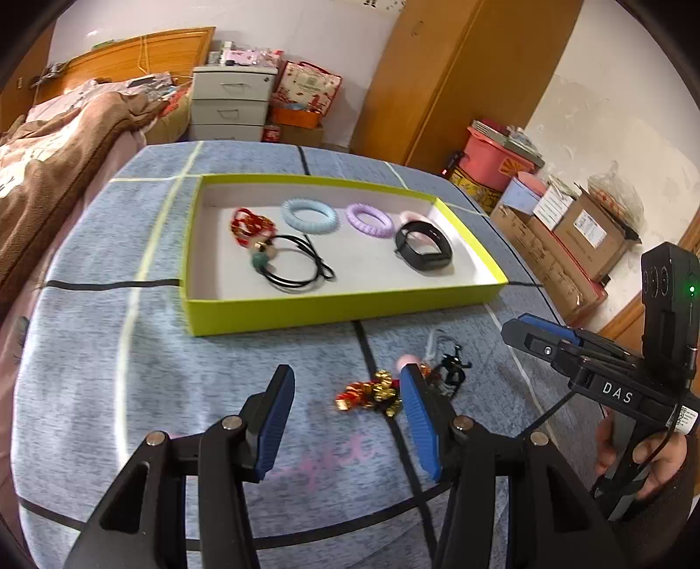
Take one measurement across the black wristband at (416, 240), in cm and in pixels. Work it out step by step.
True span ≈ 5.7 cm
Edge pixels: (402, 225), (443, 267)
Span in the image = √((443 − 402)² + (267 − 225)²) = 59 px
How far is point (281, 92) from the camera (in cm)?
115.5
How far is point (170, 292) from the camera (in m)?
0.154
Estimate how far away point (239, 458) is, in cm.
6.4
